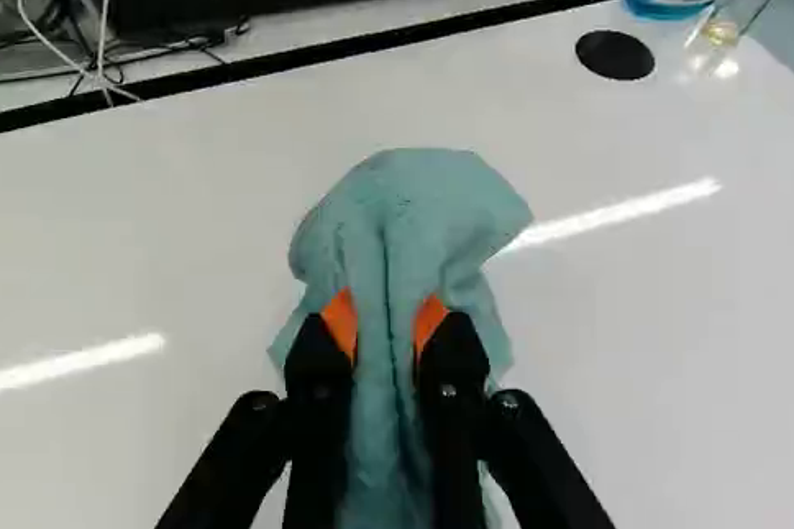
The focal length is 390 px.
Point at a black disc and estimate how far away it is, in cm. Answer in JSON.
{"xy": [612, 55], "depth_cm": 46.2}
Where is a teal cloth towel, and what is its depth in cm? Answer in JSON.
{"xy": [409, 229], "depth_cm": 14.2}
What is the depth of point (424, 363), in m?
0.118
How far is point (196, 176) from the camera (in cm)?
37.4
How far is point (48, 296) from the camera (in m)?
0.314
